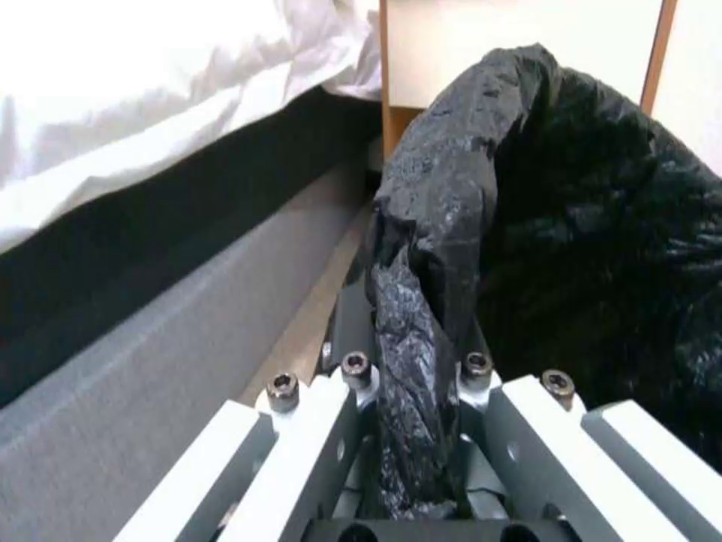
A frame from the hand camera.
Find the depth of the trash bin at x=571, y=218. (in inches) Somewhere near 7.5 inches.
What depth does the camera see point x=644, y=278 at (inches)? The camera is 7.8 inches from point x=644, y=278.
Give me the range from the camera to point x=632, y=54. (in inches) Around 17.8 inches.
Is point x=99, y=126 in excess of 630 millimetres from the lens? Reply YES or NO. NO
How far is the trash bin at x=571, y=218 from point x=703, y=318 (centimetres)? Around 7.8 centimetres.
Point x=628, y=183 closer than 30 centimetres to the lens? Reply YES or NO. YES
